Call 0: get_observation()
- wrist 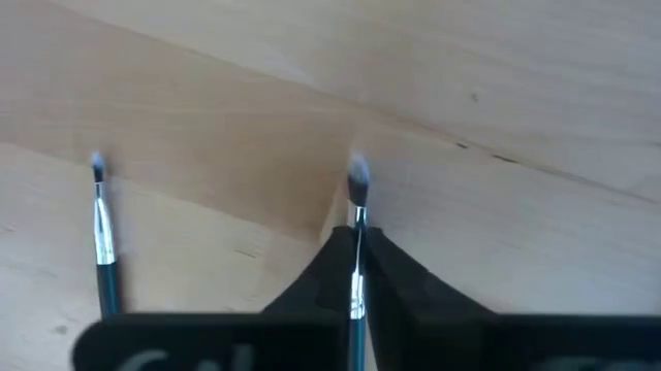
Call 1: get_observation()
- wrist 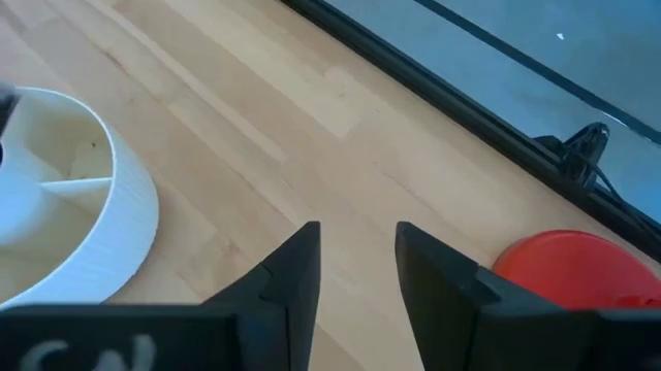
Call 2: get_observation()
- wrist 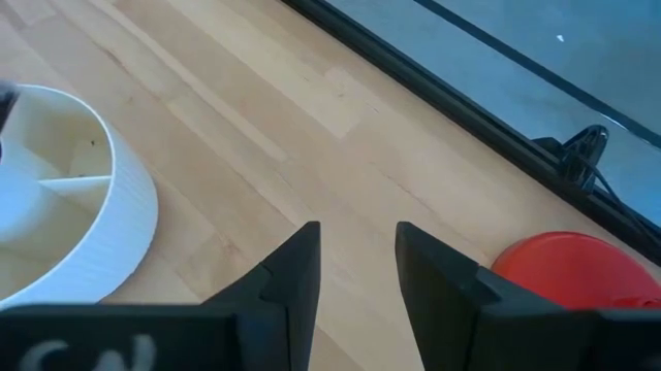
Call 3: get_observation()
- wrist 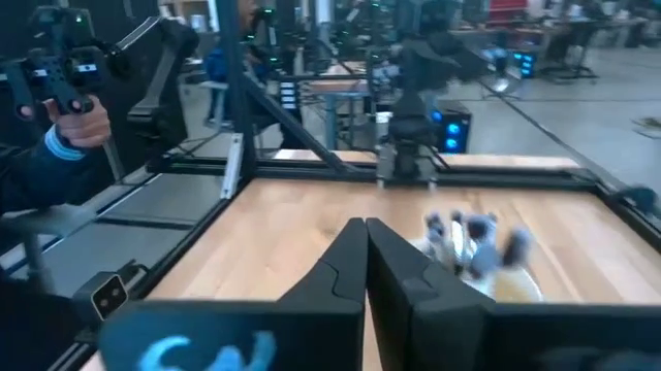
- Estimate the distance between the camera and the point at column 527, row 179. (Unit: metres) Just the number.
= 0.725
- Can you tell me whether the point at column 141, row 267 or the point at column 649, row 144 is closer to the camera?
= point at column 141, row 267
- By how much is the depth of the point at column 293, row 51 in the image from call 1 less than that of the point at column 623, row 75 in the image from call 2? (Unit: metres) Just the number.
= 1.241
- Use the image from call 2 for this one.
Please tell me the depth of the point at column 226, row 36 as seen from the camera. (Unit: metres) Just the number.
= 0.383
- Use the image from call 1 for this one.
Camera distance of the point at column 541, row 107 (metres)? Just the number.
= 1.497
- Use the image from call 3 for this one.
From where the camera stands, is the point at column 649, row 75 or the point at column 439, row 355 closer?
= point at column 439, row 355
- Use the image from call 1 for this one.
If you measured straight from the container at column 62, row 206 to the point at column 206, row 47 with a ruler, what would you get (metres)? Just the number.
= 0.235
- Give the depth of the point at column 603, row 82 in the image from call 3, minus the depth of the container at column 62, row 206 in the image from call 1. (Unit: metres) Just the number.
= 3.932
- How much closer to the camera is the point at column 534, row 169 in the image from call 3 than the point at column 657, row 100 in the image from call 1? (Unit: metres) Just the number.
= 0.803
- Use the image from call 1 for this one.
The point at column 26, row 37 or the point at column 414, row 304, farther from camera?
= point at column 26, row 37
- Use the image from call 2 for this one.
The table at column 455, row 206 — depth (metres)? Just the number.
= 0.321
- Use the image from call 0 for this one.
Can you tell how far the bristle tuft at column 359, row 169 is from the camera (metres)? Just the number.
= 0.096
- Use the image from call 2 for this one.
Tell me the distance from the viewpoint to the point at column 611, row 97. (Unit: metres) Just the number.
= 1.559
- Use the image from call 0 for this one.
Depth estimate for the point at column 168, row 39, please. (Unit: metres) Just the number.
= 0.082
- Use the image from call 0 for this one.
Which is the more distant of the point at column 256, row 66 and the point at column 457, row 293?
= point at column 256, row 66
